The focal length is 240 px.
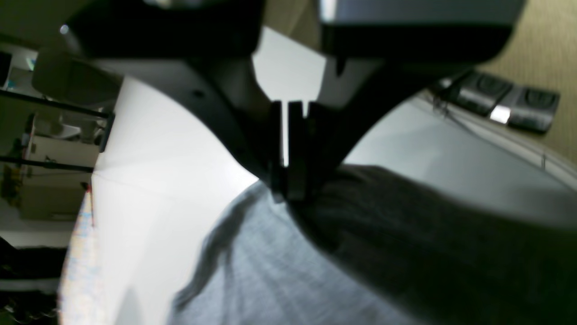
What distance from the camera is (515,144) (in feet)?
2.19

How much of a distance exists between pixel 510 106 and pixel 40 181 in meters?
3.61

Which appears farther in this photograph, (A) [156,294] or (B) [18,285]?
(B) [18,285]

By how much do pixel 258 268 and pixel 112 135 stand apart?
80.8 cm

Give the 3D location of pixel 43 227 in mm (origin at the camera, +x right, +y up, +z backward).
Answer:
(-2347, -618, -2306)

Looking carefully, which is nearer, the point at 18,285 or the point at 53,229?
the point at 18,285

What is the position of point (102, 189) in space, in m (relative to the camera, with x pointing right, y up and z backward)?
(-0.600, -0.087, -0.789)

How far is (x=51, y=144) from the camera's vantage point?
110.16 inches

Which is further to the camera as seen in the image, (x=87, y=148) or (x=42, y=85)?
(x=87, y=148)

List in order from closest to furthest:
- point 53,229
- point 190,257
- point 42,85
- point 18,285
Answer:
point 190,257, point 18,285, point 42,85, point 53,229

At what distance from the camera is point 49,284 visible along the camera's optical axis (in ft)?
3.40

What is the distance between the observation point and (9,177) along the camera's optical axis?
2275mm

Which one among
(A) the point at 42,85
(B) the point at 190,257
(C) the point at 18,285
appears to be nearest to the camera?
(B) the point at 190,257

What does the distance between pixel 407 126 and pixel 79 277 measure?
1.08m

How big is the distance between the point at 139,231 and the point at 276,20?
4.713ft

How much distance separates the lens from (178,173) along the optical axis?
1.504ft

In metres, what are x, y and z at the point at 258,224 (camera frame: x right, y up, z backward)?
(-0.034, -0.070, -0.272)

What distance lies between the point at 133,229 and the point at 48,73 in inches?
72.23

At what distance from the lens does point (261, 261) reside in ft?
0.86

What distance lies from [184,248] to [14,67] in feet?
14.09

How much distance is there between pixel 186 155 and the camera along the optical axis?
0.45m

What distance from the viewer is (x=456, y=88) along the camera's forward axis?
76.8 centimetres

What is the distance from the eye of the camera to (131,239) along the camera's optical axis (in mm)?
559
